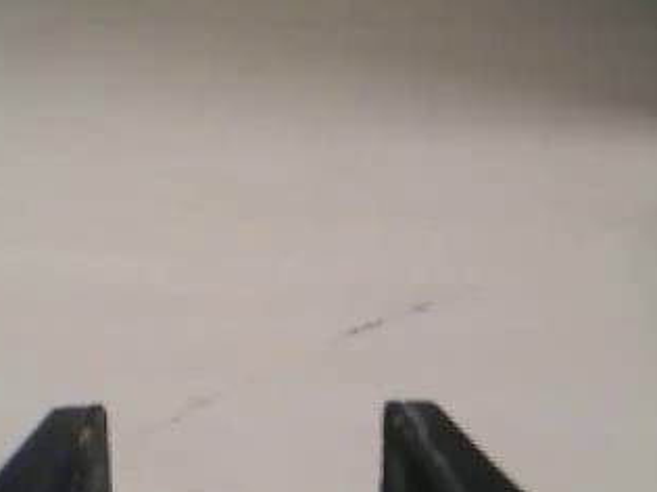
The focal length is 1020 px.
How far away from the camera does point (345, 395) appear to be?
0.361m

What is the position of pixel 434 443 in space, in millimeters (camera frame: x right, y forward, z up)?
(10, 105, -20)

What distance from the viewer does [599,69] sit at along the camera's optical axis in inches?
21.20

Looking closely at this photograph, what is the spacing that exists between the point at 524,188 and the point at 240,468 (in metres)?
0.193

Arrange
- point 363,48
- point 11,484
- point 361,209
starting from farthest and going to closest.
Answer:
point 363,48, point 361,209, point 11,484

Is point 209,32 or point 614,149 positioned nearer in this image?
point 614,149

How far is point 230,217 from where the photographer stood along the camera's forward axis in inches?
17.41

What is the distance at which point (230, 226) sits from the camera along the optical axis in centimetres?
43.7

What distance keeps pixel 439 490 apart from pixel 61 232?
1.185 feet

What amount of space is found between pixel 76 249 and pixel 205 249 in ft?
0.180

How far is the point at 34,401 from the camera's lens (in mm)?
357

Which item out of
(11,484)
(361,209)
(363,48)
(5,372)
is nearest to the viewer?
(11,484)

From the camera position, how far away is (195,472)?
333mm

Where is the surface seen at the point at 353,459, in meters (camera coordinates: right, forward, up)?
(0.008, 0.339, -0.069)

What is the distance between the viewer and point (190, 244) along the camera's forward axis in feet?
1.400

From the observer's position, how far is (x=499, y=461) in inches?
13.32

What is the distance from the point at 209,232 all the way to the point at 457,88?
16.6 centimetres

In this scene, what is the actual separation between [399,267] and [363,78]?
0.514 feet

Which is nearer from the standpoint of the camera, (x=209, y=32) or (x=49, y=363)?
(x=49, y=363)

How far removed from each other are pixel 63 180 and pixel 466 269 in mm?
188

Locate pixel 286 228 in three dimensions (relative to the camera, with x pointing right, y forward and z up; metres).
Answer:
(-0.018, 0.435, 0.008)

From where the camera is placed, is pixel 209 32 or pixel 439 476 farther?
pixel 209 32

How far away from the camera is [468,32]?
0.575 metres
